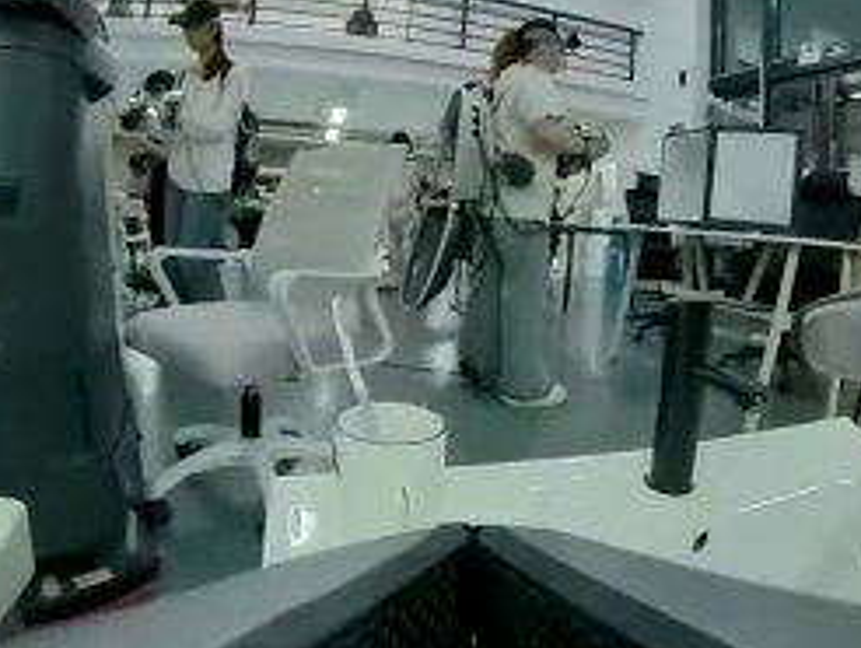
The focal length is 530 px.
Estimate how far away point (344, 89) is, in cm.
561.5
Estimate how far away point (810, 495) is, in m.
0.427
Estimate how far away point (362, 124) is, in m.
6.027
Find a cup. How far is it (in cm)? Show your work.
Pixel: (393, 443)
Edges: (337, 471), (442, 471)
Apparent size = 442 - 337 = 105 px
Physical size: about 6.6 cm
Depth = focal length * physical size / apparent size = 530 * 6.6 / 105 = 33.3 cm
